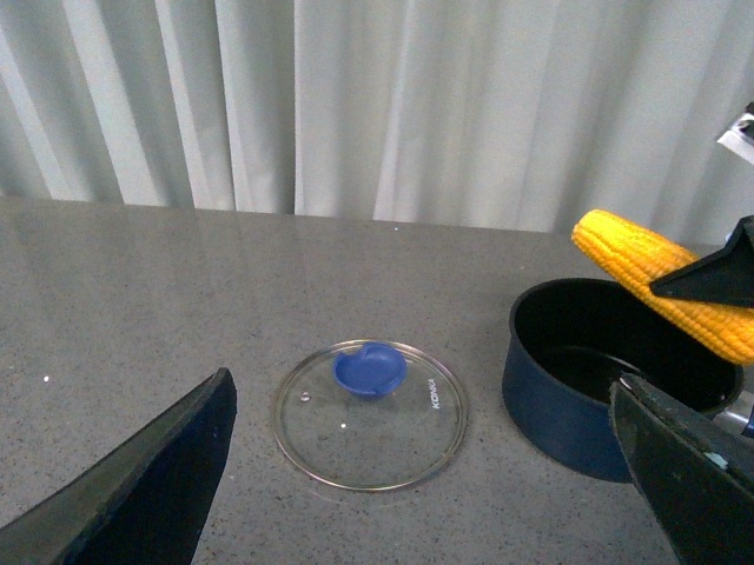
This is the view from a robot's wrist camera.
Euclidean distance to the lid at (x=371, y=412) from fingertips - 32 centimeters
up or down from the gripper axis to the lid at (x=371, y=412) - down
